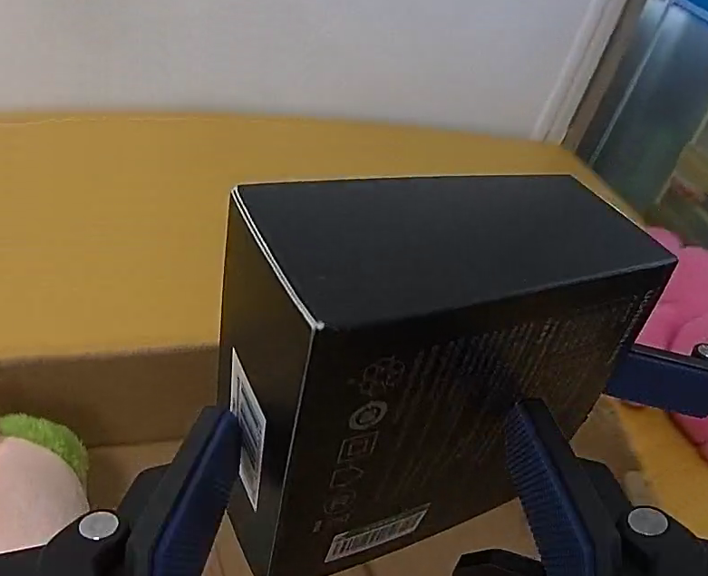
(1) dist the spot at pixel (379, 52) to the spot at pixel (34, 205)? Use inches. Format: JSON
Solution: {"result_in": 19}
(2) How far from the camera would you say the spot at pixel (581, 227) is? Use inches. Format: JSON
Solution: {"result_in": 4}
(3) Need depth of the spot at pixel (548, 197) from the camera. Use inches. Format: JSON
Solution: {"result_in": 4}
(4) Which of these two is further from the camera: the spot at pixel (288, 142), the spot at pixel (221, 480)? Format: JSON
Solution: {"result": "spot at pixel (288, 142)"}
